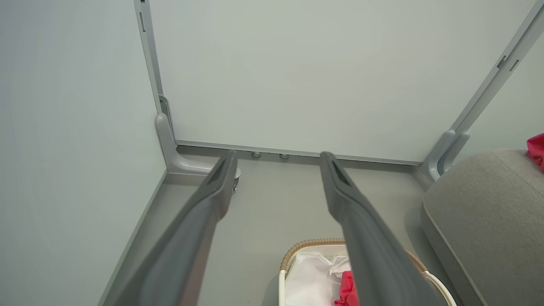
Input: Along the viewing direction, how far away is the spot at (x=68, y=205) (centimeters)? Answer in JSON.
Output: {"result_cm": 26.4}
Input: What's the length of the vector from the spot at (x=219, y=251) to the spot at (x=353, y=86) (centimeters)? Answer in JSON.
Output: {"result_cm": 58.7}
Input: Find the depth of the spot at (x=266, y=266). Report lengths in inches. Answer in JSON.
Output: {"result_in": 19.9}
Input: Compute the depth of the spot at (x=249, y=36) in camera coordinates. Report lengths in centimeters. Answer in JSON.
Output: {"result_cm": 51.4}
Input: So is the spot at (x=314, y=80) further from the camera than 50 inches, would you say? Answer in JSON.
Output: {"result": false}
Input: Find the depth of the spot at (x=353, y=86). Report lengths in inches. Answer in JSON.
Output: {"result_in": 23.9}
